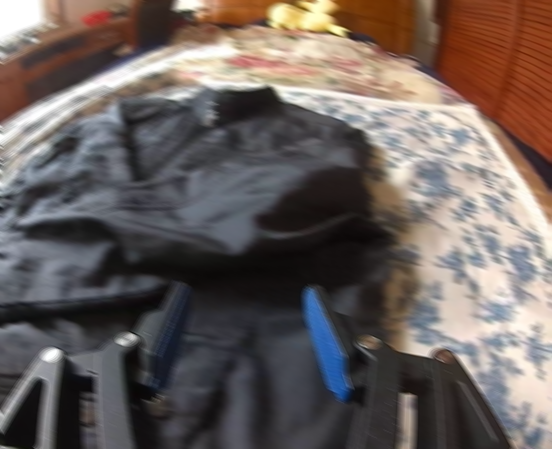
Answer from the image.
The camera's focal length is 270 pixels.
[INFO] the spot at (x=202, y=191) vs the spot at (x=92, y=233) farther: the spot at (x=202, y=191)
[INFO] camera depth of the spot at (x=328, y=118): 0.377 m
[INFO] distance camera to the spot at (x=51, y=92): 0.907 m
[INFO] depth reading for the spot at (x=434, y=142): 0.406 m
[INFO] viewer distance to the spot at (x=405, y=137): 0.407 m
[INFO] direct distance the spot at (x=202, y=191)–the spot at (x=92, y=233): 0.113 m
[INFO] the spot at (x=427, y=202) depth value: 0.288 m
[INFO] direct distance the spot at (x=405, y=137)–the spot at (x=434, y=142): 0.064 m
